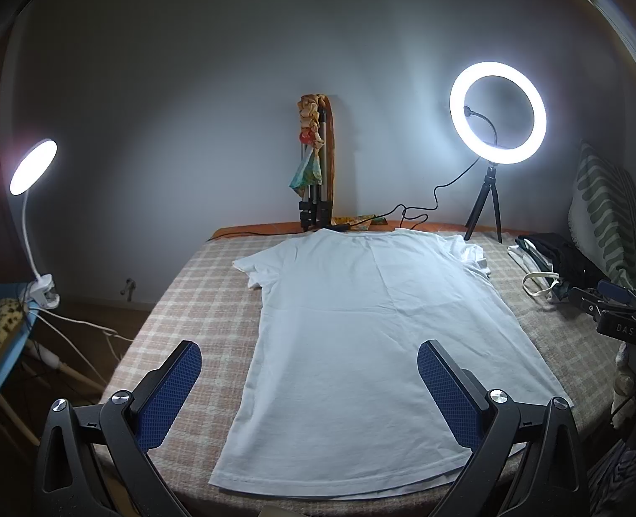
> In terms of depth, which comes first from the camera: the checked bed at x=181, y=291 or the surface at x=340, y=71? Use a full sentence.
Between the surface at x=340, y=71 and the checked bed at x=181, y=291, the nearer to the camera turns out to be the checked bed at x=181, y=291.
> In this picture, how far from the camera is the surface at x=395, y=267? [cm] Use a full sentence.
The distance between the lens and the surface at x=395, y=267 is 47.5cm.
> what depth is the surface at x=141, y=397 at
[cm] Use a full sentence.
Relative to the camera, the surface at x=141, y=397 sits at a depth of 5.9cm.
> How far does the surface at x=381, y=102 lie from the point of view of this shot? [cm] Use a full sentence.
Looking through the camera, the surface at x=381, y=102 is about 54.5cm away.
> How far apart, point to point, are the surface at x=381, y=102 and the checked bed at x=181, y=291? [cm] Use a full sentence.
distance from the surface at x=381, y=102 to the checked bed at x=181, y=291 is roughly 62.7cm
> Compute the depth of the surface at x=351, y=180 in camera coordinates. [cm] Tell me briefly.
Measured from the camera, the surface at x=351, y=180 is 65.1cm away.
